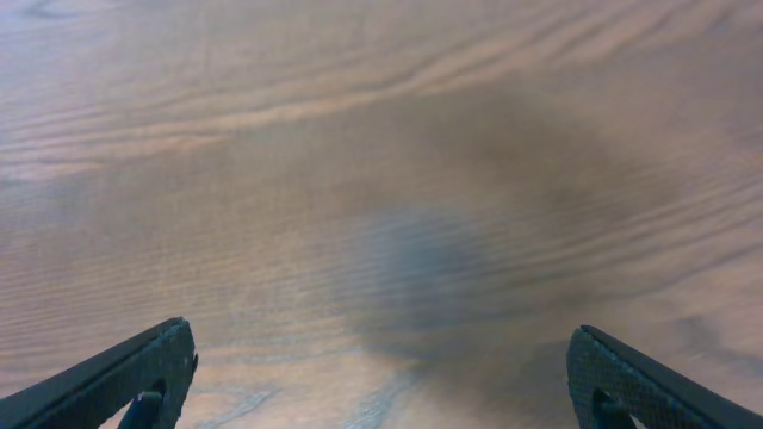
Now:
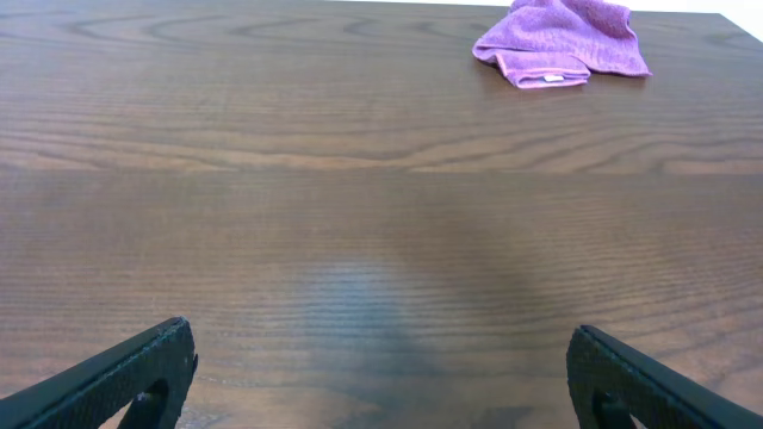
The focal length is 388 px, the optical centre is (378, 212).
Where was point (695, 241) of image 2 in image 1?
out of view
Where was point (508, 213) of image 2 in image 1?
[537, 121]
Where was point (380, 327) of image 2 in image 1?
[412, 278]
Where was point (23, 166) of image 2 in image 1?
[32, 178]
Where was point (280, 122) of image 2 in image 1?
[267, 69]
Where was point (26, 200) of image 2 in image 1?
[45, 213]
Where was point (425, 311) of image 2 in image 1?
[456, 253]
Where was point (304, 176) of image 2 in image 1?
[304, 127]
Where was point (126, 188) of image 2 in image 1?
[131, 181]
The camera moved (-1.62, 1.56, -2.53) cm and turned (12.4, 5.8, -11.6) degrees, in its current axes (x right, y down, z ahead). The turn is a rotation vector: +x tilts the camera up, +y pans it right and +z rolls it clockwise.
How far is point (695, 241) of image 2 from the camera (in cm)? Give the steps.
Same point in image 1: out of view, so can't triangulate
Depth by eye ≈ 28.5 cm
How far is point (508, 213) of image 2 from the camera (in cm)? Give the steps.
Same point in image 1: (537, 121)
Lens distortion: small
With the camera's turn undone = (537, 121) rotated by (-12.4, -5.8, 11.6) degrees = (496, 236)
Disparity in y = 236 - 213 = 23 px
Pixels from centre = 236 - 212 = 24 px
Depth = (focal length * move down - pixels from centre * move ahead) / disparity = (388 * 1.56 - 24 * (-2.53)) / 23 = (605.28 - (-60.72)) / 23 = 666 / 23 = 29.0 cm
